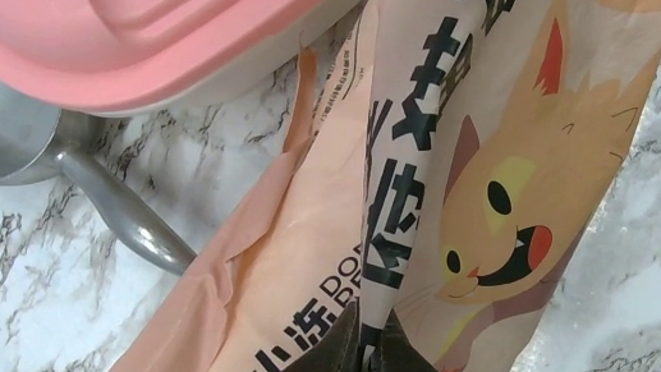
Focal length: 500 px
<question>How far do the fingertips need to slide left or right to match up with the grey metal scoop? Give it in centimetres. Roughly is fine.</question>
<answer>left by 19 cm</answer>
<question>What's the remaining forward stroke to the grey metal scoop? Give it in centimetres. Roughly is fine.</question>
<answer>approximately 14 cm</answer>
